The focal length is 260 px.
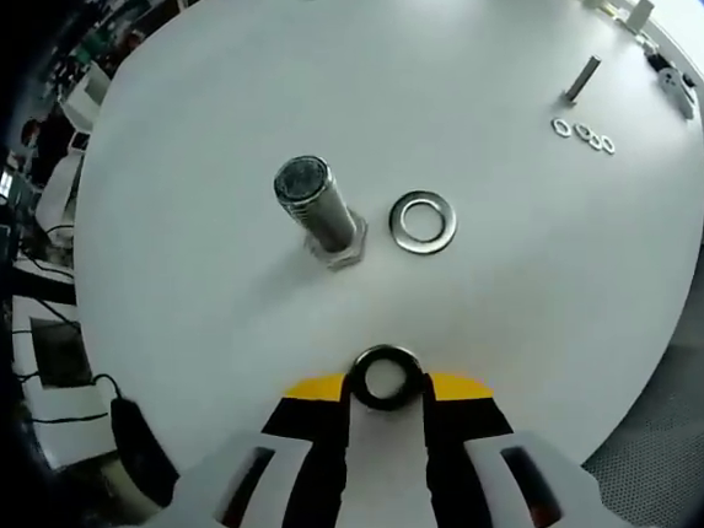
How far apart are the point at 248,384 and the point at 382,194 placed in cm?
13.9

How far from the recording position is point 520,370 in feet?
0.382

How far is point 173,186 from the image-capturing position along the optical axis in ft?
0.570

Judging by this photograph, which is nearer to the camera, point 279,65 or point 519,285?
point 519,285

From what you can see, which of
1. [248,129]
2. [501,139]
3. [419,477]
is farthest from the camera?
[248,129]

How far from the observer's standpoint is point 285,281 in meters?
0.144

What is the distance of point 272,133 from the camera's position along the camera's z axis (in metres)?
0.167

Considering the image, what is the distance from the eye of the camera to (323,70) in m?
0.175

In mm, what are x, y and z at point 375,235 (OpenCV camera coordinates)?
(13, -16, 142)

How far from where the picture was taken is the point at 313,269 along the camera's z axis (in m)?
0.143

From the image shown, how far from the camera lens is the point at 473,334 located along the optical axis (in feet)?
0.409

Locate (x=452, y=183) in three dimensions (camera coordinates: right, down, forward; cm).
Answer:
(5.9, -4.8, 14.2)

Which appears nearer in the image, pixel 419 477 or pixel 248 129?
pixel 419 477

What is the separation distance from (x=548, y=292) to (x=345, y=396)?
5.01 inches

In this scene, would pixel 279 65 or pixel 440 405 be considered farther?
pixel 279 65

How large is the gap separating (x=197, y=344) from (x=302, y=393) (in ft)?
0.334

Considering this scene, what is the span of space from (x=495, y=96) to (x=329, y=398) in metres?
0.227

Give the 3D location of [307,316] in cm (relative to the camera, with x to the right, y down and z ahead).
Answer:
(-2.4, 2.8, 13.9)

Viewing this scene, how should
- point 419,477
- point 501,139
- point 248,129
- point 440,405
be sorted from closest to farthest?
point 440,405, point 419,477, point 501,139, point 248,129

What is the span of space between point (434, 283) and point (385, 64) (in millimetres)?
181

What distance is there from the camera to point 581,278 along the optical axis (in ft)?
0.389

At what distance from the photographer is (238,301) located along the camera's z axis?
0.480 feet

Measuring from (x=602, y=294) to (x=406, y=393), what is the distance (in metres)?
0.148
